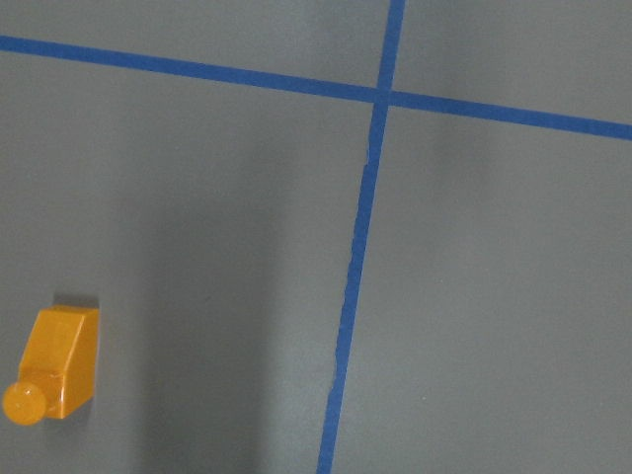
Pixel (593, 290) sits 0.314 m from the camera.
Pixel (102, 442) appears at a camera distance of 0.323 m.
Pixel (420, 423) sits 0.320 m from the camera.
The distance of pixel (593, 290) from pixel (459, 172) is about 0.124 m.
From the viewpoint of this photo, pixel (459, 172) is 0.311 m away.
